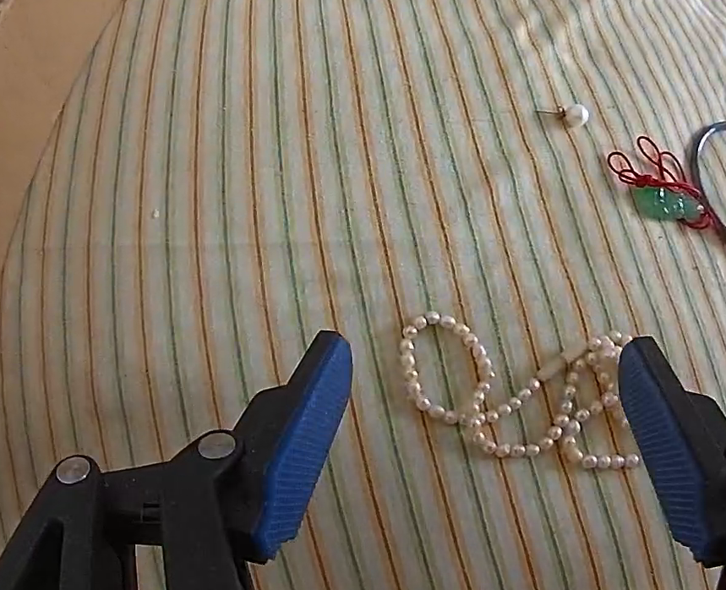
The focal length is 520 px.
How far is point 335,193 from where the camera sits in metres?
0.16

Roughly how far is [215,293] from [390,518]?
7.9 cm

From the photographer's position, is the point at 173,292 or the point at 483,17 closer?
the point at 173,292

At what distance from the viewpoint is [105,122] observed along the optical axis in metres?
0.16

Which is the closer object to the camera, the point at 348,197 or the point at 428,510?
the point at 428,510

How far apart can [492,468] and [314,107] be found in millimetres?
127

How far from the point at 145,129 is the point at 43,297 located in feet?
0.21

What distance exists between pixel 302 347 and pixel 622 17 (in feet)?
0.67

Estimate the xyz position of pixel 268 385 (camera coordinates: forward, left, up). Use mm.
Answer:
(143, 27, -25)

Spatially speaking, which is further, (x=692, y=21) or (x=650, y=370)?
(x=692, y=21)

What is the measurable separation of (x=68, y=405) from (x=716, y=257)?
229 mm

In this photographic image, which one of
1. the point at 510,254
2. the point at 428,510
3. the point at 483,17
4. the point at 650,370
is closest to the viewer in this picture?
the point at 650,370

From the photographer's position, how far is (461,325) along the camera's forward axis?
5.95 inches

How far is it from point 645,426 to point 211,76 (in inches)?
6.66

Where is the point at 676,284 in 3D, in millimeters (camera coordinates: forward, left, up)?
(160, -109, 1)

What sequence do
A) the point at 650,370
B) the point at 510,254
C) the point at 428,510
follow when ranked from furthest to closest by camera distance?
the point at 510,254 → the point at 428,510 → the point at 650,370

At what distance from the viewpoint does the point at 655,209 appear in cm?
16.6

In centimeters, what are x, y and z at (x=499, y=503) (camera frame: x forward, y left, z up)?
(13.7, -3.6, -6.0)

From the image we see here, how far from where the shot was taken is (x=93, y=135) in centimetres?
16.0

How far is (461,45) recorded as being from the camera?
0.593 feet

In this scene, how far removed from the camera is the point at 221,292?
0.15m

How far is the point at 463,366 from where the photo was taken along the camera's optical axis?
14.8 centimetres

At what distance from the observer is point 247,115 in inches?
6.52
